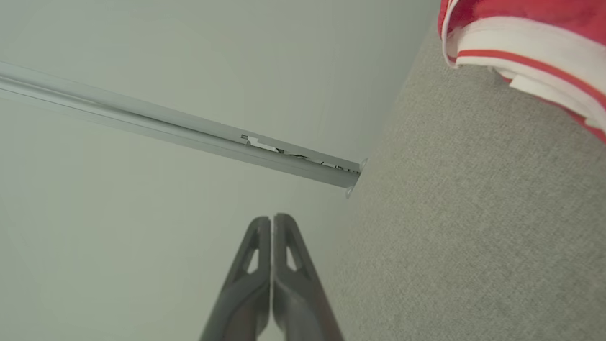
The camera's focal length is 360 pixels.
(1) Taking 300mm as the threshold, is point (594, 90) beyond it from the camera?
A: Yes
B: No
Solution: B
(2) Find the distance between point (339, 285) and the camera.
A: 786mm
B: 378mm
Solution: B
(3) Checking: how far is point (282, 108) from my camera right now?
A: 712mm
B: 1400mm
Solution: A
(4) What's the range from the camera to point (132, 175)?
A: 475mm
B: 751mm
Solution: B
(5) Estimate the distance between the camera and point (147, 259).
A: 1429mm
B: 296mm
C: 500mm
D: 845mm
Solution: D
(6) What depth would a depth sensor at the camera report for point (137, 125)?
A: 165mm
B: 80mm
C: 707mm
D: 342mm
Solution: C
(7) How far is point (518, 146) from me, looking through this camera?
A: 778mm
B: 213mm
C: 111mm
D: 407mm
Solution: B
(8) Let me check the distance from point (339, 285) to point (518, 146).
A: 230mm
B: 115mm
Solution: A
